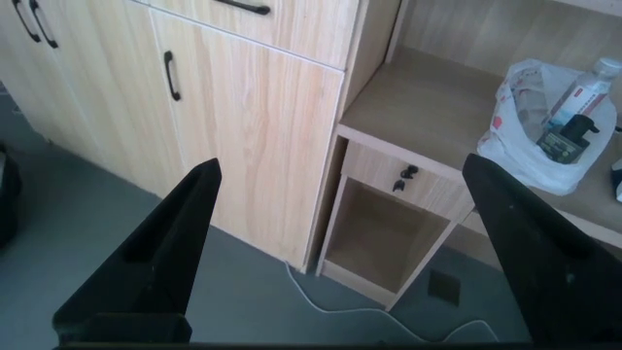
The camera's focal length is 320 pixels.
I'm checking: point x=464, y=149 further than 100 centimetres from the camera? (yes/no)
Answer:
no
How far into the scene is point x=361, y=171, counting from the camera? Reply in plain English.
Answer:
65.0 centimetres from the camera.
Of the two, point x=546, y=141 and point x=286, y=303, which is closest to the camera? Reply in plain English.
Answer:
Should be point x=546, y=141.
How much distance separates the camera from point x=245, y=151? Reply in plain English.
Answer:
I'd estimate 73.2 centimetres.
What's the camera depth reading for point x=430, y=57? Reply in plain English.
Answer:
I'd say 80.0 centimetres.
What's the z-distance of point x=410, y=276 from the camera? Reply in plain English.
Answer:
It's 81.0 centimetres away.
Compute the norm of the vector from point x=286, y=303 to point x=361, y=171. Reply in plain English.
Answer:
Around 51.0 centimetres.
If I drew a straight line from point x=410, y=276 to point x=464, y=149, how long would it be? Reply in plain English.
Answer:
Close to 37.5 centimetres.
